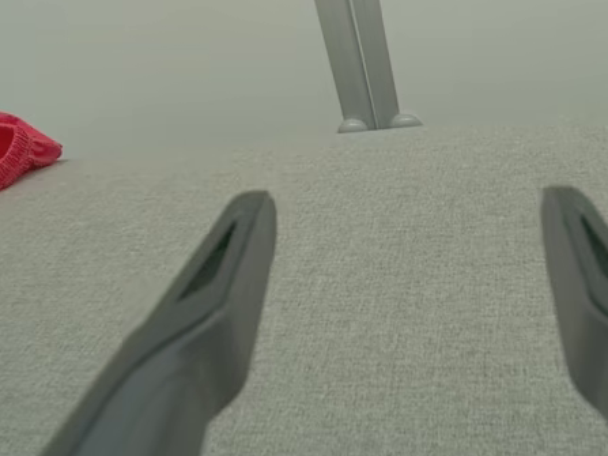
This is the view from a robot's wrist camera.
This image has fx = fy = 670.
the spot at pixel x=170, y=429 depth from viewpoint ... 8 cm
distant one of the spot at pixel x=512, y=203, the spot at pixel x=143, y=385 ... the spot at pixel x=512, y=203
further back: the spot at pixel x=513, y=2 or the spot at pixel x=140, y=134 ... the spot at pixel x=140, y=134
the spot at pixel x=143, y=79 camera distance ... 86 cm
